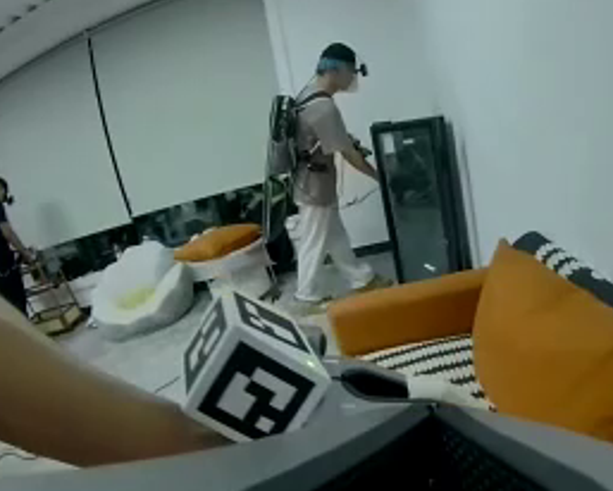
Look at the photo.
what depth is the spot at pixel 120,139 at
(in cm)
Around 353.2cm.
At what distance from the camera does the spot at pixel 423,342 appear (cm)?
Around 108.3cm.
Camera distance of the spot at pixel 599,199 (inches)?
Around 22.1in.
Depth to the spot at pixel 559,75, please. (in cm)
Around 61.5cm.
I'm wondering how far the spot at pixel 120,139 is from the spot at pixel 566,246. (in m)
Around 3.868m.
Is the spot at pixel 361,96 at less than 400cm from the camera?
Yes.
